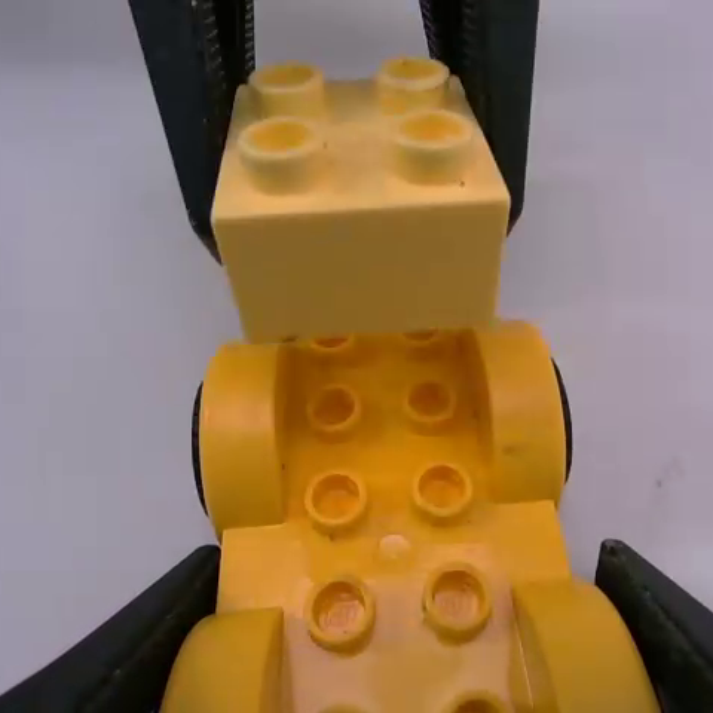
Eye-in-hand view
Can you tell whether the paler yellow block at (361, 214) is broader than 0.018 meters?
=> yes
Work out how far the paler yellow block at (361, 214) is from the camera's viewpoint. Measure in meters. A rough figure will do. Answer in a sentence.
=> From the viewpoint of this photo, the paler yellow block at (361, 214) is 0.06 meters away.
